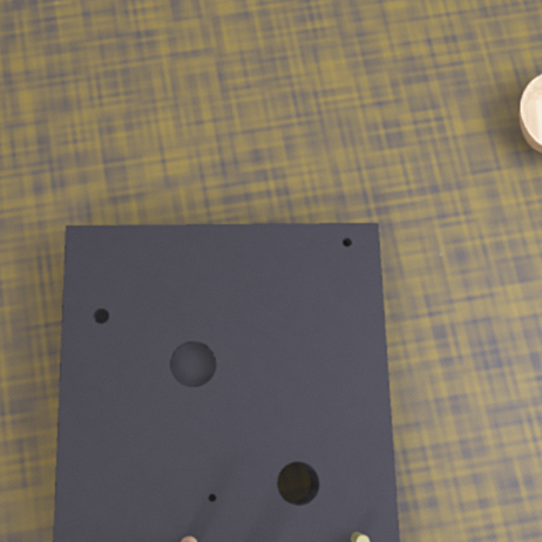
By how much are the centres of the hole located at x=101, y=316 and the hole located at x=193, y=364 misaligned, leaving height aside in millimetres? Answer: 59
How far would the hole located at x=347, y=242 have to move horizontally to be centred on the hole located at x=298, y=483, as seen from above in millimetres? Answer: 140
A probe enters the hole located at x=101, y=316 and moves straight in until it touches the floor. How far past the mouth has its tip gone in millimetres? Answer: 8
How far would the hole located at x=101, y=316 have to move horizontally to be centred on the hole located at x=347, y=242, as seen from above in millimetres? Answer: 149
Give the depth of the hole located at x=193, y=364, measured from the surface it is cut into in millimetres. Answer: 7
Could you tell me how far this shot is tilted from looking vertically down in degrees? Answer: 16
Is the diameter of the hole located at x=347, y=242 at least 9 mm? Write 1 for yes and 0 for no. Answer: 0
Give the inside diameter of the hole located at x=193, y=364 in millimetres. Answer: 26
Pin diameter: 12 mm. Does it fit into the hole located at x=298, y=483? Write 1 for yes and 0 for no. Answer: 1
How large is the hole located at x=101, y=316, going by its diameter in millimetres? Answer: 9
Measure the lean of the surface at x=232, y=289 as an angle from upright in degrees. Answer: 90
